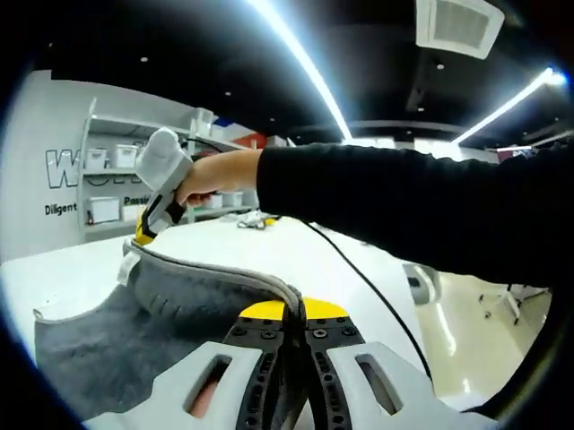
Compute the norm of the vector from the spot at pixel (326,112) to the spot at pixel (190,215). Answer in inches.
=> 139.7 in
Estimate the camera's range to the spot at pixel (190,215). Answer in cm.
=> 230.2 cm
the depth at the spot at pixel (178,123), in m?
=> 2.510 m
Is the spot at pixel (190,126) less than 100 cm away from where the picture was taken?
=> no
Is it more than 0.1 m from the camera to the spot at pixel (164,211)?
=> yes
